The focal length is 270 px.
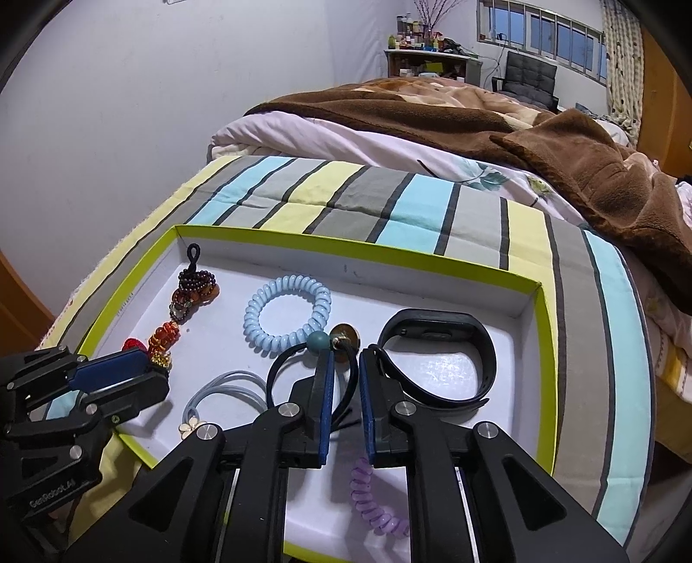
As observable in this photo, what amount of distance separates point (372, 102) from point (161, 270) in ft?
1.890

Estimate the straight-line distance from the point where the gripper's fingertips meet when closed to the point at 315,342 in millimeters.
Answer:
19

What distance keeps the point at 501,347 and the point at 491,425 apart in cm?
8.6

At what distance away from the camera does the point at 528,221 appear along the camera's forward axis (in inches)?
8.03

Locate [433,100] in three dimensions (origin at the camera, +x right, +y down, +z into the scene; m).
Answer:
(0.250, -0.534, 0.578)

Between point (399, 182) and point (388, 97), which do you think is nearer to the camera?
point (399, 182)

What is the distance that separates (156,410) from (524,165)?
1.828 ft

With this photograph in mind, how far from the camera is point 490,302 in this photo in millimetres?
141

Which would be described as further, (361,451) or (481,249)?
(481,249)

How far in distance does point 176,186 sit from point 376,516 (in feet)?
4.550

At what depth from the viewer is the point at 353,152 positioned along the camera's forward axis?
0.425 metres

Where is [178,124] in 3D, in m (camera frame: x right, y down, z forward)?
(-0.754, -0.757, 0.864)

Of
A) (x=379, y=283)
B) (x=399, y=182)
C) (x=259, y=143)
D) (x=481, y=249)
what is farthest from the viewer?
(x=259, y=143)

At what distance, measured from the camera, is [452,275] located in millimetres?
142

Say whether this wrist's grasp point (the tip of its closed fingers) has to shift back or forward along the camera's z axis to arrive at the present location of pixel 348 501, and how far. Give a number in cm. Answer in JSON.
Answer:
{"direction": "back", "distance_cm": 3.6}

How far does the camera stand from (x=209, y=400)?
0.420ft

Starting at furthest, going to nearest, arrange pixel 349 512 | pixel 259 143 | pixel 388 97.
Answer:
pixel 388 97, pixel 259 143, pixel 349 512

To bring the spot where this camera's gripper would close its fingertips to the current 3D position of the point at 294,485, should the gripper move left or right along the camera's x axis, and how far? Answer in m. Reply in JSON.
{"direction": "left", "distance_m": 0.025}

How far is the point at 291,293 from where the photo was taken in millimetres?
171

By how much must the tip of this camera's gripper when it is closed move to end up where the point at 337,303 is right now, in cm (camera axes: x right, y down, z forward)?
(-0.5, -2.9, 3.4)

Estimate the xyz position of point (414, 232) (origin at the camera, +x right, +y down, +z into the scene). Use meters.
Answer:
(0.055, -0.046, 0.201)

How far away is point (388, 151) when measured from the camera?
39.4 cm

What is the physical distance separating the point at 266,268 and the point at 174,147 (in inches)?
47.67

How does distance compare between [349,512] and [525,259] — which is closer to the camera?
[349,512]

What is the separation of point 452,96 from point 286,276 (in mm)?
988

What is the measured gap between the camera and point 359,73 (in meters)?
1.514

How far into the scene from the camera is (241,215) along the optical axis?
242 mm
